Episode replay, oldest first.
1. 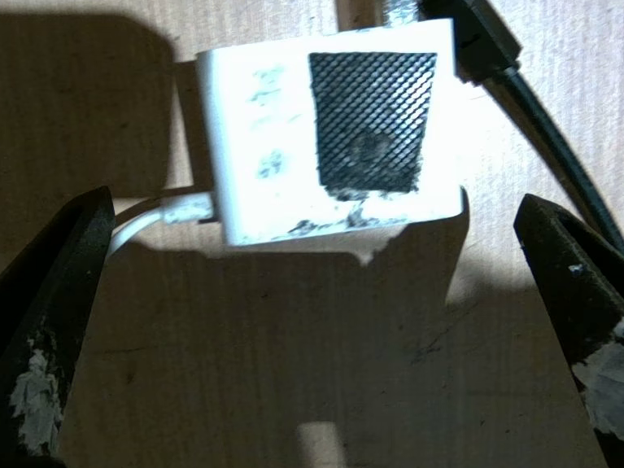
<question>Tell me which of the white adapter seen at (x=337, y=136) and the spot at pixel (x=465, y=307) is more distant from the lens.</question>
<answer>The spot at pixel (x=465, y=307).</answer>
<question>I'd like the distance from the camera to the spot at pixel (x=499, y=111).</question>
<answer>15 cm.</answer>
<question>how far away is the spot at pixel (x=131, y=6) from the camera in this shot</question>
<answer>13 cm.</answer>
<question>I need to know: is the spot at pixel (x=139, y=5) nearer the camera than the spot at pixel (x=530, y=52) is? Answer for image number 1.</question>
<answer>Yes.</answer>
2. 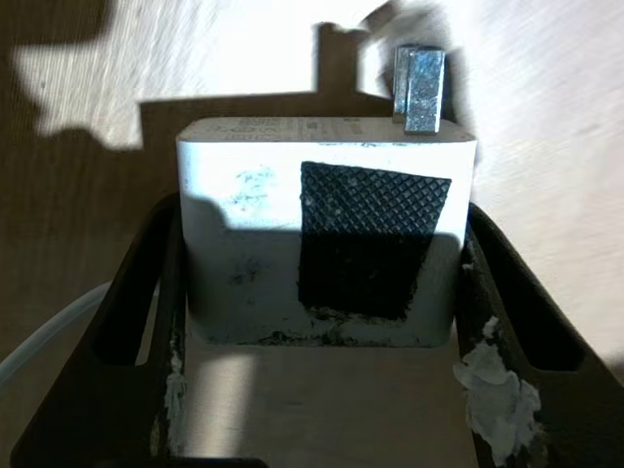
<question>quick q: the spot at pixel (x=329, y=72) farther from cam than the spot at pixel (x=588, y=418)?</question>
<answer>Yes.</answer>
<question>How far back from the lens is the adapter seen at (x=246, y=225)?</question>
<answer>11 cm.</answer>
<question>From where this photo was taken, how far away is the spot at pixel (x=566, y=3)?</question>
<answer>15 cm.</answer>
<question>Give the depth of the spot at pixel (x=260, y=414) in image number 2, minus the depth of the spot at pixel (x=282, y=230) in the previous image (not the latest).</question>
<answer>4 cm.</answer>
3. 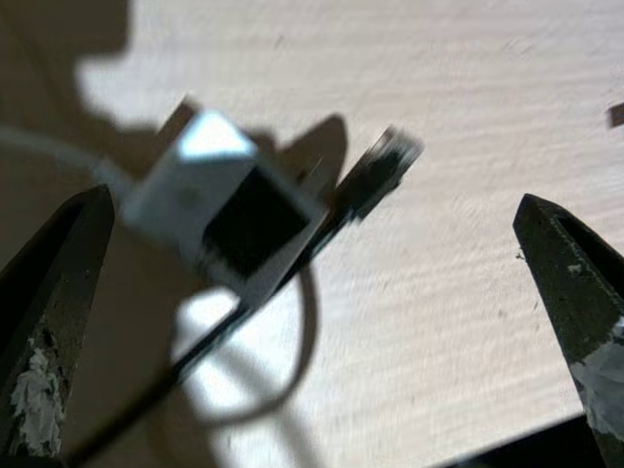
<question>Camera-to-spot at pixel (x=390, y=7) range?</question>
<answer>21 cm.</answer>
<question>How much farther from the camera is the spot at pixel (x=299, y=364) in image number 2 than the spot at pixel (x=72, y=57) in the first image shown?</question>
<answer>3 cm.</answer>
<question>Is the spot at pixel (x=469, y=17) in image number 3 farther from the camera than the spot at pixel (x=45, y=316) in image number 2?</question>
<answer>Yes.</answer>
